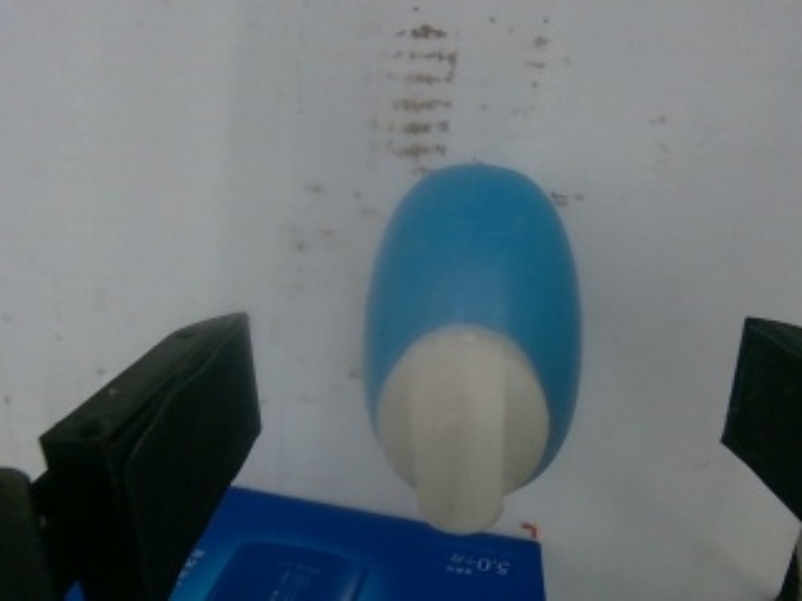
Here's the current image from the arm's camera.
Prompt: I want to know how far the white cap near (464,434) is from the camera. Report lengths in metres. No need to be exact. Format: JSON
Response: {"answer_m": 0.10}

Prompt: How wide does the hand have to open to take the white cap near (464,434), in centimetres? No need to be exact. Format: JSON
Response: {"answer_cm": 3}

